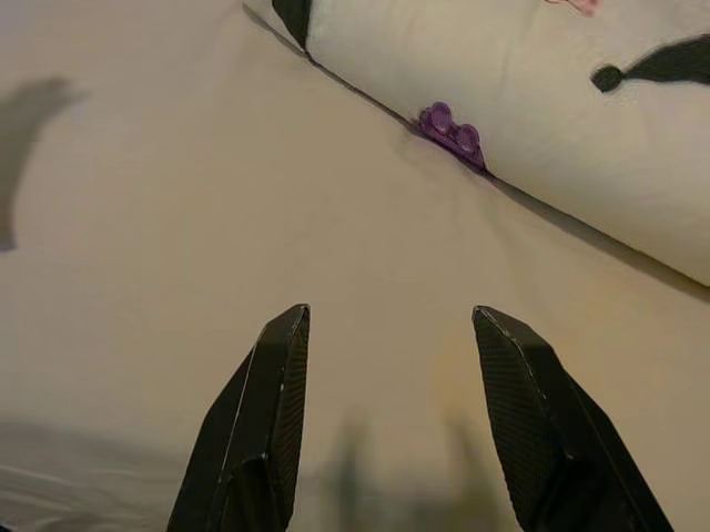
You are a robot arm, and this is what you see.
[request] Tell me the distance between the camera and point <33, 235>. Answer in a sentence.
[reply] Point <33, 235> has a depth from the camera of 288 millimeters.
[request] Measure how far point <372, 31> and point <159, 248> are from each other. Answer in a sentence.
[reply] A string stretched from point <372, 31> to point <159, 248> would measure 245 millimeters.
[request] what is distance of point <554, 182> to the camera
Answer in a sentence.
[reply] Point <554, 182> is at a depth of 302 millimeters.
[request] Would you say point <59, 511> is behind point <372, 31>, depth-wise, from the camera's view? (yes/no)
[reply] No
[request] need distance point <230, 265> to point <554, 182>
Answer in a sentence.
[reply] The vector from point <230, 265> to point <554, 182> has a length of 219 millimeters.
[request] Depth of point <159, 248> from the viewer? Answer in a sentence.
[reply] From the lens, point <159, 248> is about 283 millimeters away.
[request] Say the depth of point <277, 249>. Answer in a sentence.
[reply] Along the camera's viewing axis, point <277, 249> is 290 millimeters out.
[request] Along the viewing direction, how far away is point <230, 265>? Answer in a sentence.
[reply] The distance from the camera to point <230, 265> is 278 millimeters.
